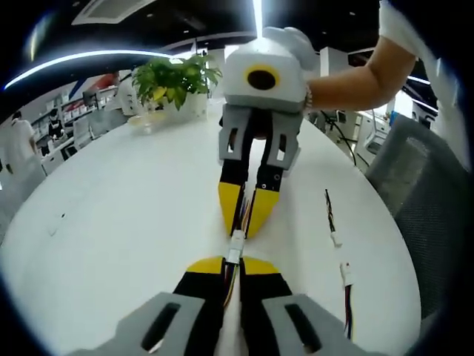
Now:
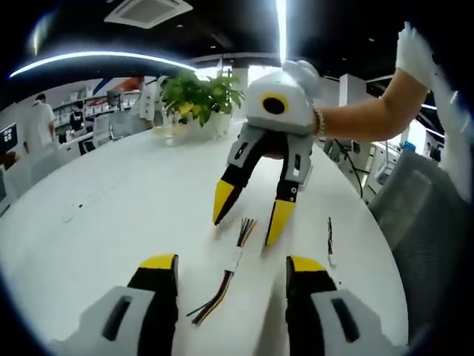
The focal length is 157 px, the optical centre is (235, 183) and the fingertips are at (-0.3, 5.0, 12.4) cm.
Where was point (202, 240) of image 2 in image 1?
[202, 231]
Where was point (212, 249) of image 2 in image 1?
[212, 240]
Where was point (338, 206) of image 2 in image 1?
[334, 177]
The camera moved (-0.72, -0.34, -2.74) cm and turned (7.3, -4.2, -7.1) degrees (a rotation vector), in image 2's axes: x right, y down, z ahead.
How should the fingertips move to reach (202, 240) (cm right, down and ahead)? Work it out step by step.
Same point in image 1: (202, 231)
Lens distortion: small
Without the rotation = (202, 231) rotated by (-7.3, 4.2, 7.1) degrees = (205, 249)
Parallax in y = 249 - 240 = 9 px, too small to triangulate
Depth ≈ 18.7 cm
Right of the camera ≈ -4.1 cm
Down from the camera ≈ 7.2 cm
From the fingertips = (right, down, depth) - fingertips = (-4.1, 7.2, 18.7) - (-0.3, 5.0, 12.4) = (-3.8, 2.2, 6.3) cm
Between the fingers? no
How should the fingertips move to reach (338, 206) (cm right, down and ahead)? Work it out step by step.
Same point in image 1: (334, 177)
Lens distortion: too large to triangulate
Depth ≈ 26.0 cm
Right of the camera ≈ 20.5 cm
Down from the camera ≈ 4.6 cm
From the fingertips = (right, down, depth) - fingertips = (20.5, 4.6, 26.0) - (-0.3, 5.0, 12.4) = (20.8, -0.4, 13.6) cm
Between the fingers? no
